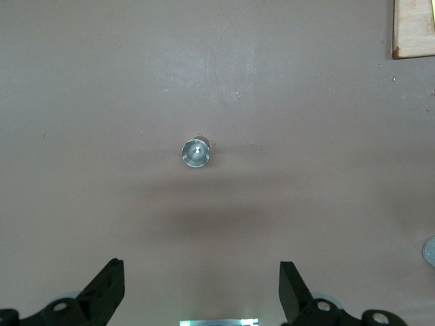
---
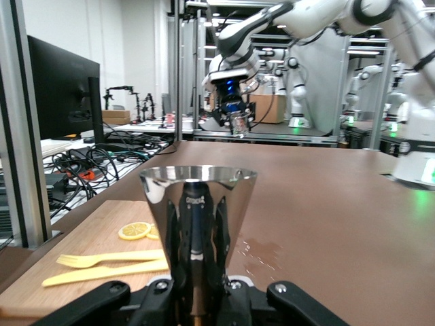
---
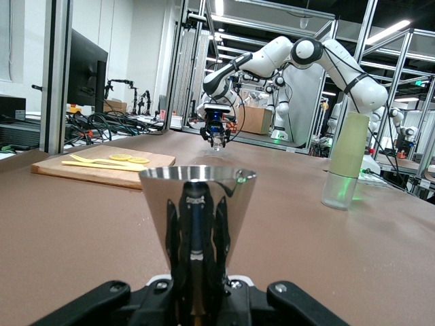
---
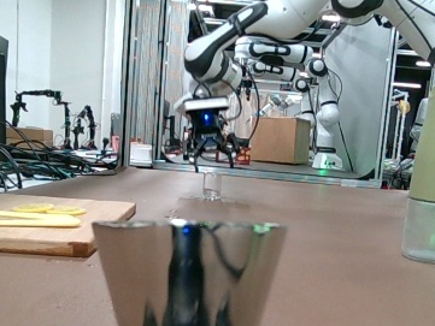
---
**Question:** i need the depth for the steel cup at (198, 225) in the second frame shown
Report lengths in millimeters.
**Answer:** 103 mm from the camera.

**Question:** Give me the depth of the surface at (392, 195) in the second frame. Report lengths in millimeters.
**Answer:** Approximately 767 mm.

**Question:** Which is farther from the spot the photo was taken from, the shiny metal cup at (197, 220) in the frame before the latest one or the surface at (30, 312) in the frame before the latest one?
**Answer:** The more distant is the surface at (30, 312) in the frame before the latest one.

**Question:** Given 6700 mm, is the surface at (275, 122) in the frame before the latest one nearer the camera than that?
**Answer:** Yep.

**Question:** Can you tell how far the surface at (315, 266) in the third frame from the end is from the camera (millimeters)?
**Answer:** About 421 mm from the camera.

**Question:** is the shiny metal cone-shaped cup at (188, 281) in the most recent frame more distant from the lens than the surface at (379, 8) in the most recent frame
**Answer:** Nope.

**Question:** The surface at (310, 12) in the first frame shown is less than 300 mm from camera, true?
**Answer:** Nope.

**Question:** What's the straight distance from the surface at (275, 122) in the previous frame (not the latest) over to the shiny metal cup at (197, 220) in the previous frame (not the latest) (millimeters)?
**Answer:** About 3045 mm apart.

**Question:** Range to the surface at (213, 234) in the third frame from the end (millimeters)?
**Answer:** Close to 106 mm.

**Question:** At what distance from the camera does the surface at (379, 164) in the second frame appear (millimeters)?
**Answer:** Depth: 1170 mm.

